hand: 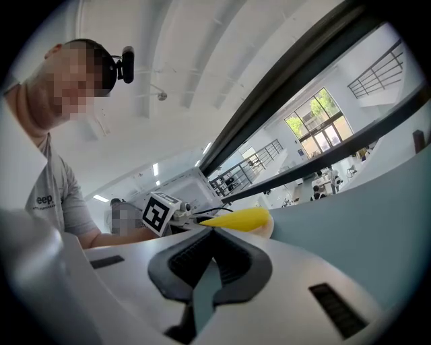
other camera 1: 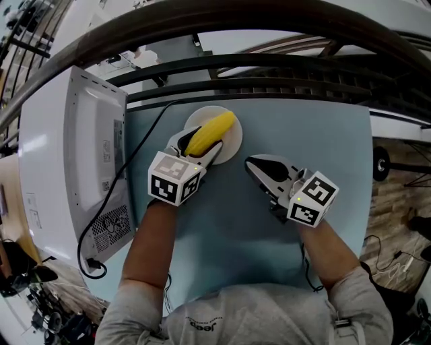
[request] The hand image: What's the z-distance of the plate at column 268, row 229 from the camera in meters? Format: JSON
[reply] {"result_m": 0.15}
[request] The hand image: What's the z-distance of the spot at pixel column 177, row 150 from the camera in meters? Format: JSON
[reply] {"result_m": 2.47}
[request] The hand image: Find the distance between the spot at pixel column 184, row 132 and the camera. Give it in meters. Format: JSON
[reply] {"result_m": 2.77}
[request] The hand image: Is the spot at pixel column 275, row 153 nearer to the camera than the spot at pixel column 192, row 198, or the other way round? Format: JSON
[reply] {"result": "spot at pixel column 192, row 198"}
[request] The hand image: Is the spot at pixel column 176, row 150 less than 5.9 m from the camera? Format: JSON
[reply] {"result": true}
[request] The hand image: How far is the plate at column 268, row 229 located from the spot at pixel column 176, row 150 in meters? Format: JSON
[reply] {"result_m": 2.64}
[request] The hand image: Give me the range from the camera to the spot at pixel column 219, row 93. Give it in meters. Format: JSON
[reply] {"result_m": 3.27}
